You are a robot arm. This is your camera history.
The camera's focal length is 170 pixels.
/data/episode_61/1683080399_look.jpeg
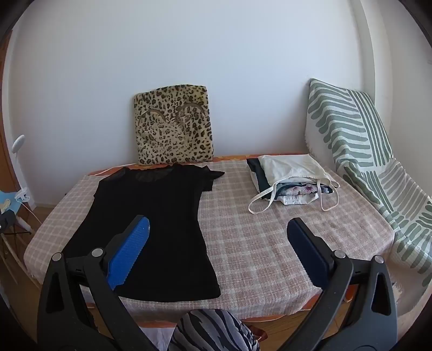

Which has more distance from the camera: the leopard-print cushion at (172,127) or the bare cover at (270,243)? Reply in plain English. Between the bare cover at (270,243) and the leopard-print cushion at (172,127), the object deeper in the scene is the leopard-print cushion.
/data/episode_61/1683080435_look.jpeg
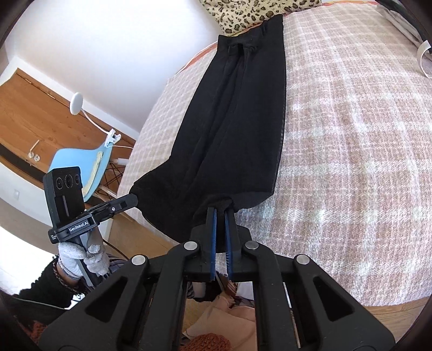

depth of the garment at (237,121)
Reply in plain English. Judging by eye, the garment at (237,121) is 19.4 cm from the camera.
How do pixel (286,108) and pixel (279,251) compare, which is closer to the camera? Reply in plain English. Of pixel (286,108) and pixel (279,251), the camera is closer to pixel (279,251).
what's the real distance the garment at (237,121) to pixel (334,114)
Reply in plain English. The segment joining the garment at (237,121) and pixel (334,114) has a length of 11.4 cm.
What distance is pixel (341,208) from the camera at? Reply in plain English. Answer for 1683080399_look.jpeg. The range from the camera to pixel (341,208) is 45.4 cm.
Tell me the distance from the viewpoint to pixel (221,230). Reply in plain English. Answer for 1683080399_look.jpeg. The distance from the camera to pixel (221,230) is 40.3 cm.
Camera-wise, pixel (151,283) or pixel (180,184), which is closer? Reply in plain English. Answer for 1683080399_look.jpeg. Depth-wise, of pixel (151,283) and pixel (180,184), the nearer is pixel (151,283).
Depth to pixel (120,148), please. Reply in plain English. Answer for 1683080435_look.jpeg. The estimated depth of pixel (120,148) from the camera is 157.8 cm.
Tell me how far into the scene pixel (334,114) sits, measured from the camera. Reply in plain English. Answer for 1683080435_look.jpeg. The photo places pixel (334,114) at a depth of 13.5 cm.
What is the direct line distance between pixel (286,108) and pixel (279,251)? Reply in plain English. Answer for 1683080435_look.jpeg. The distance from pixel (286,108) to pixel (279,251) is 16.0 cm.
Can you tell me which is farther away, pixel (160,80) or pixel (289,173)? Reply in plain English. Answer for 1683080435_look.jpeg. Of pixel (160,80) and pixel (289,173), the one with the larger depth is pixel (160,80).
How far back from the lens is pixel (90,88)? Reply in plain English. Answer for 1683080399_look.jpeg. Pixel (90,88) sits 62.0 cm from the camera.
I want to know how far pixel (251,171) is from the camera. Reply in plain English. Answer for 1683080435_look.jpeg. Pixel (251,171) has a depth from the camera of 16.0 cm.
